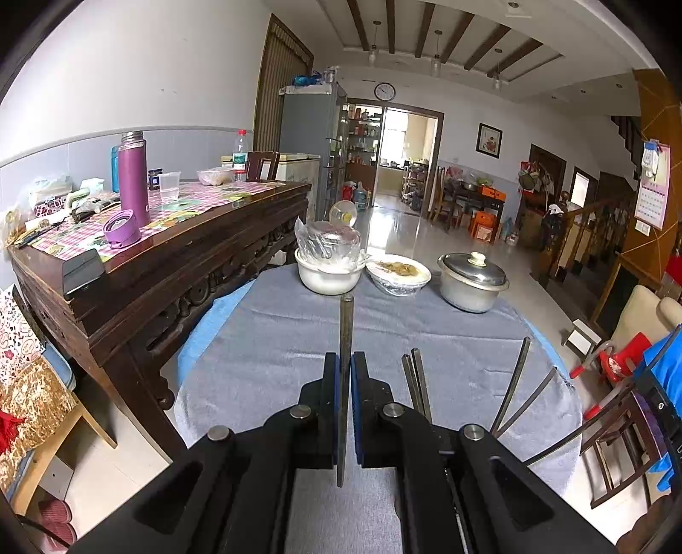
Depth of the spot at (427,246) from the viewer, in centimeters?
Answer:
roughly 310.6 centimeters
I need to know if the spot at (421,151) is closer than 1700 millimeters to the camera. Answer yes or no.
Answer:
no
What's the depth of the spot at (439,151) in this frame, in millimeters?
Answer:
roughly 3966 millimeters
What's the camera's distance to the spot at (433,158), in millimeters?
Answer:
roughly 4073 millimeters
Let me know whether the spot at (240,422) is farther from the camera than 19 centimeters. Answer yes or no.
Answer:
yes
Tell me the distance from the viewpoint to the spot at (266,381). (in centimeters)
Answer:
roughly 39.7 centimeters
